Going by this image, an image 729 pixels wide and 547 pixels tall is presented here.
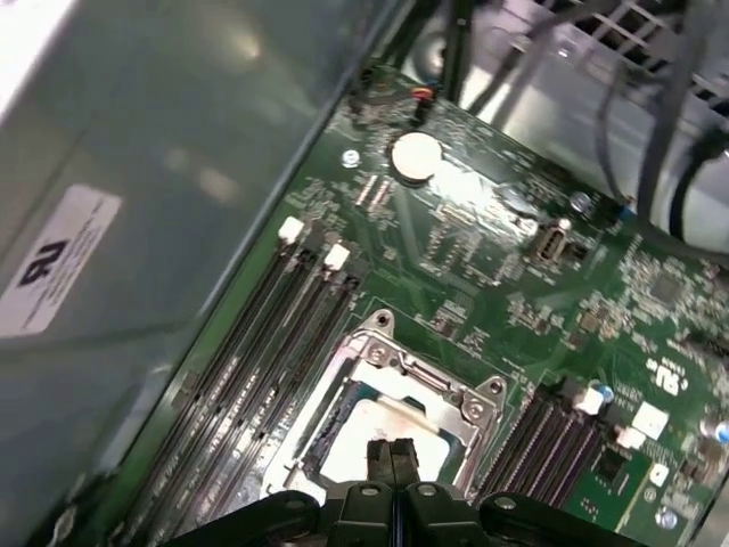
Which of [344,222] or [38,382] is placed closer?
[38,382]

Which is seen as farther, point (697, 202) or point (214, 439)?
point (697, 202)

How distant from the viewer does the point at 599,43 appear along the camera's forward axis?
0.206 meters

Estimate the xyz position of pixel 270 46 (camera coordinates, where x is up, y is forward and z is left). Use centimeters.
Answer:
(5.9, 11.3, 2.3)

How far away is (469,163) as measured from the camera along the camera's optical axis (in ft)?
0.641

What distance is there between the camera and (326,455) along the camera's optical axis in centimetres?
18.2

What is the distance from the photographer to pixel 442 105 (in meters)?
0.195

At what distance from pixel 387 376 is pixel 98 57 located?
0.489ft

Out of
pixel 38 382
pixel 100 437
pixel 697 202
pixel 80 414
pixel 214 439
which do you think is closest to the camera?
pixel 38 382

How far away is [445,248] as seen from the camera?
194mm

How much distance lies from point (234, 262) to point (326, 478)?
0.095m

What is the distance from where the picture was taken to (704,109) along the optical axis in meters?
0.206

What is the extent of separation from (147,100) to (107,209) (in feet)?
0.072

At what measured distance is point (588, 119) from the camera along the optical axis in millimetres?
212

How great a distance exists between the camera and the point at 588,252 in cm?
19.6

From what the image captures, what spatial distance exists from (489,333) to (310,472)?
0.094m

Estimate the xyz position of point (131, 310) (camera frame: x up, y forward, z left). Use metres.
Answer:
(-0.008, 0.121, 0.062)

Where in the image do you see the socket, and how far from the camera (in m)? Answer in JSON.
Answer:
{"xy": [422, 382], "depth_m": 0.186}

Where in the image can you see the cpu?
[359, 438]
